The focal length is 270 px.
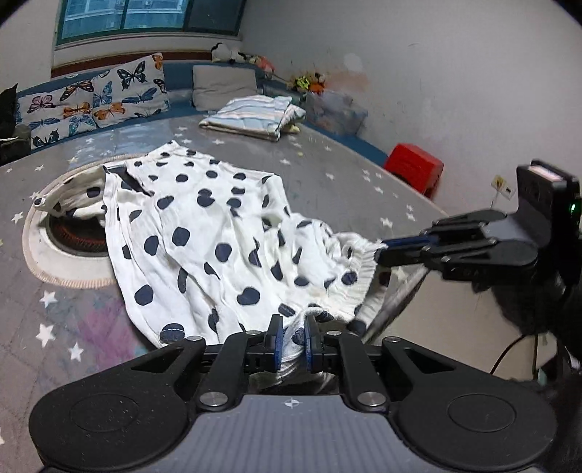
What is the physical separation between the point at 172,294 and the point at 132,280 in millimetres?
48

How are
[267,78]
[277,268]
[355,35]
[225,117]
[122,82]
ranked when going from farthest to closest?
1. [267,78]
2. [355,35]
3. [122,82]
4. [225,117]
5. [277,268]

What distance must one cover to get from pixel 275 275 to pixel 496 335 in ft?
5.293

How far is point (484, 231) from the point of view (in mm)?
207

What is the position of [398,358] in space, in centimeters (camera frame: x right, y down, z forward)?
(3.5, 3.5, 8.1)

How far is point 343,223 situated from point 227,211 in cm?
19.6

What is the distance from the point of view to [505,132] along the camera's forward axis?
1164 mm

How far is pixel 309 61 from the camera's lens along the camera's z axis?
77.05 inches

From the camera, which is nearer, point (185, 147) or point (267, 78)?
point (185, 147)

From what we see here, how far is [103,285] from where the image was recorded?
228mm

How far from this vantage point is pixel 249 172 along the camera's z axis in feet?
1.426

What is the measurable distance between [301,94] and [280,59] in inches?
25.29

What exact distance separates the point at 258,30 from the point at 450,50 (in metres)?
2.009

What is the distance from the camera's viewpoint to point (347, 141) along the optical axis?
176.8 cm

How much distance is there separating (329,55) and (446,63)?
1.001 m

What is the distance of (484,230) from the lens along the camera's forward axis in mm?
208

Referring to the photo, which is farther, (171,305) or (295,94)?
(295,94)

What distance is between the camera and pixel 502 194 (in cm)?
132.8

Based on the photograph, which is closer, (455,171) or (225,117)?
(225,117)

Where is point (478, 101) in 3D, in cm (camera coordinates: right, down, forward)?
(118.5, -98.3, 121.2)

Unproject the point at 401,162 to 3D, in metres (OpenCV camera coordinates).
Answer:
(0.645, -0.554, 1.466)

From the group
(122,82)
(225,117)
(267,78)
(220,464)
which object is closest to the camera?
(220,464)

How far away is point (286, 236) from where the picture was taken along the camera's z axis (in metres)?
0.282
